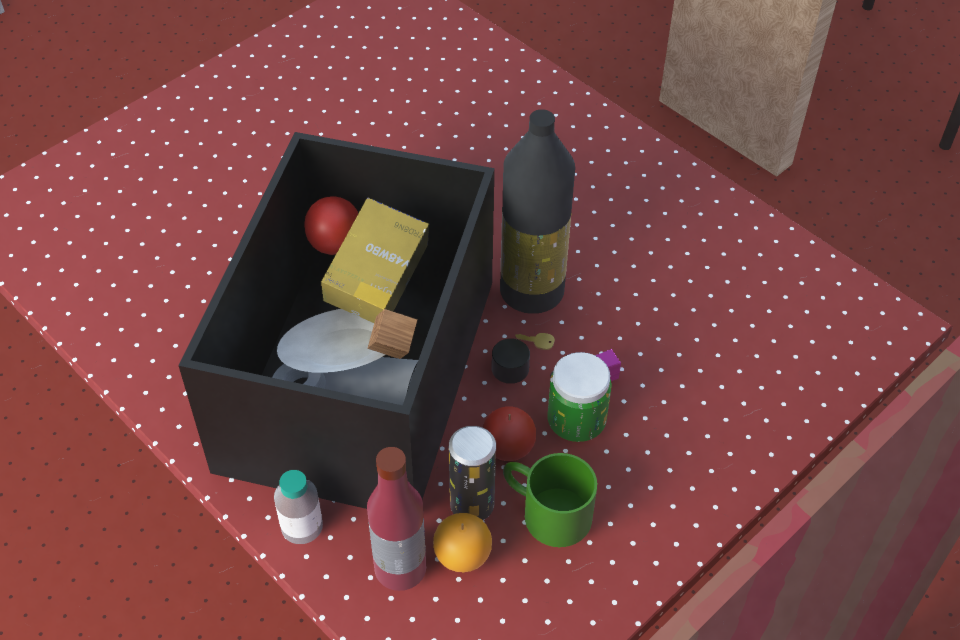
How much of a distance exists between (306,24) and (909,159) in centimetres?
161.9

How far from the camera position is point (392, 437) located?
139.8 cm

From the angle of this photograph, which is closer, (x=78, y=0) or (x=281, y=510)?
(x=281, y=510)

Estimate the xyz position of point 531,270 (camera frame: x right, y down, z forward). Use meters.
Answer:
(0.066, -0.064, 1.657)

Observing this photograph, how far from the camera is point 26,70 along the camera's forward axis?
3.237 metres

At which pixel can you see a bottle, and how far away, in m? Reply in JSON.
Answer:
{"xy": [396, 524], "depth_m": 1.357}

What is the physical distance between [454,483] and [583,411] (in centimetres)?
18.5

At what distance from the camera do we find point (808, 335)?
1.705 metres

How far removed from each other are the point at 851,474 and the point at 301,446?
660 mm

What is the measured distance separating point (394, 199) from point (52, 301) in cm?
48.9

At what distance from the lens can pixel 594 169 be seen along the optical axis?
74.70 inches

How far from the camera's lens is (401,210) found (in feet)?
5.492

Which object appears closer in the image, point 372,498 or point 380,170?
point 372,498

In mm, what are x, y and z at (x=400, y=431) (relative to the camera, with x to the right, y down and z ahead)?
(-86, 120, 1385)

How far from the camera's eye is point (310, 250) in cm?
175.9

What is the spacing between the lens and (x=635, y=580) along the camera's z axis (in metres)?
1.479

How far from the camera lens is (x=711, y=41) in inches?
115.07

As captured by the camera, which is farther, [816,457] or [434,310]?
[434,310]
